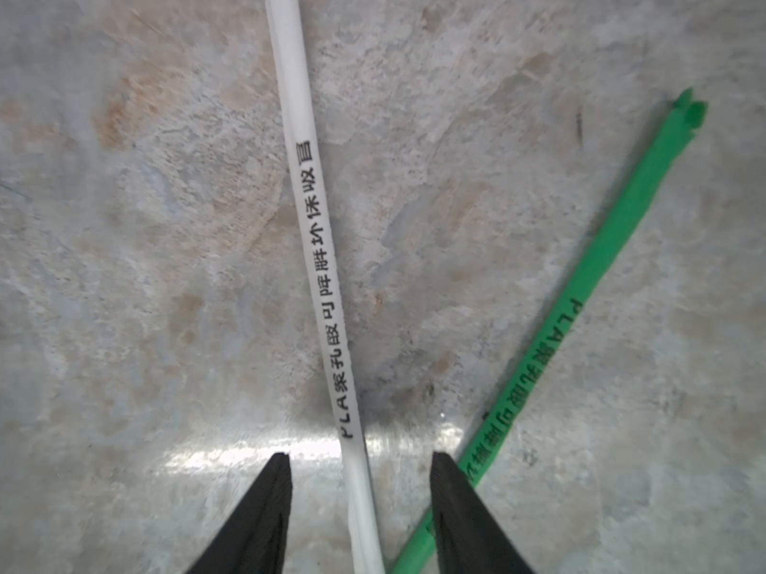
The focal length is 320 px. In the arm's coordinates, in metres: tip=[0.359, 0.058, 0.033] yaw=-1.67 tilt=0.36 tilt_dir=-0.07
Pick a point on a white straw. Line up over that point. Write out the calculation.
White straw: at (310, 199)
Going straight down, the gripper lands at: (369, 432)
Gap right in the picture: about -0.020 m
Gap up in the picture: about 0.075 m
Picture right, in the arm's axes = (cos(yaw), sin(yaw)) = (cos(-1.67), sin(-1.67)) = (-0.099, -0.995)
Picture up, in the arm's axes = (-sin(yaw), cos(yaw)) = (0.995, -0.099)
Move = gap right * picture right + gap up * picture up = -0.020 * (-0.099, -0.995) + 0.075 * (0.995, -0.099) = (0.077, 0.012) m
Goal = tip + move = (0.359, 0.058) + (0.077, 0.012) = (0.436, 0.070) m
Distance to move = sqrt(0.077^2 + 0.012^2) = 0.078 m
Lined up before moving (within 0.02 m)? 0.078 >= 0.02, so no
